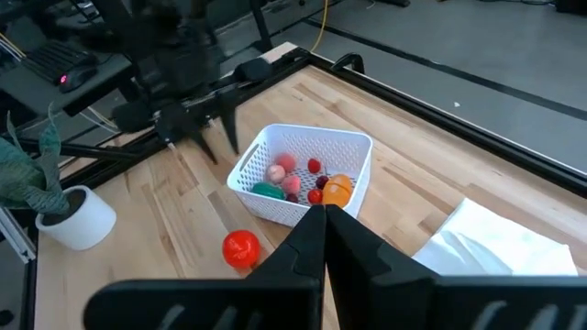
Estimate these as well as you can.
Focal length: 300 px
Q1. I need the 3D location of the red ball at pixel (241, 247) in the camera's coordinate frame (x right, y down, z forward). What is it in centimetres?
A1. -8.2, 11.5, 42.0

